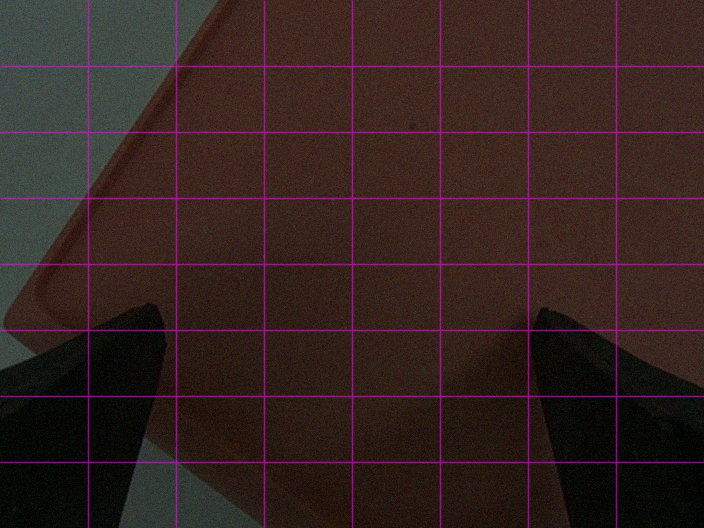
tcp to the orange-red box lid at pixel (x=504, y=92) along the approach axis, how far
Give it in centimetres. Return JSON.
{"result_cm": 4.7}
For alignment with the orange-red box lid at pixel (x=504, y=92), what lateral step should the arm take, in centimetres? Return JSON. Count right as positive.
{"right_cm": 3.8}
